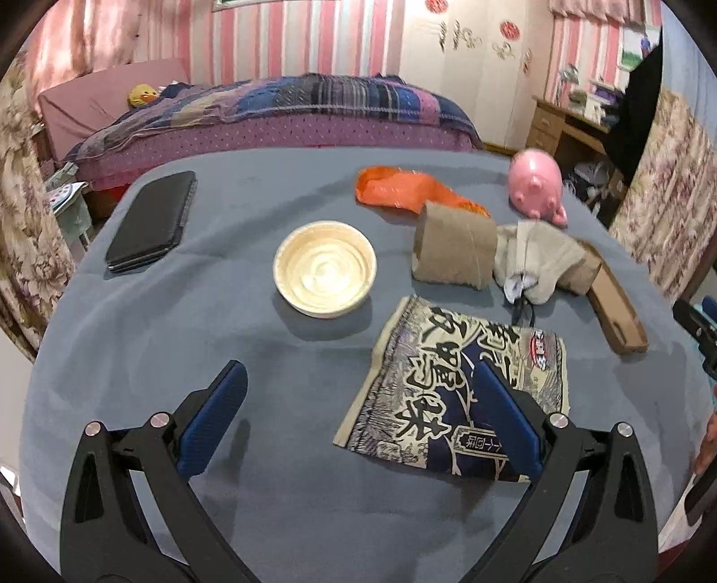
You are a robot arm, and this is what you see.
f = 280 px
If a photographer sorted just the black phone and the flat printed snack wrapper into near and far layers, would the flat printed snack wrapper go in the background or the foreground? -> the foreground
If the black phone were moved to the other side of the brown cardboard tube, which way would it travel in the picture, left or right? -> right
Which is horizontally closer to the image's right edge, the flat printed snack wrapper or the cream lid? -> the flat printed snack wrapper
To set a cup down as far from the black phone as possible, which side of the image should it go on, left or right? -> right
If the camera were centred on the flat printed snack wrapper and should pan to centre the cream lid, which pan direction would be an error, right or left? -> right
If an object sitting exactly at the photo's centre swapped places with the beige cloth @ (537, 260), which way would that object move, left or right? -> right
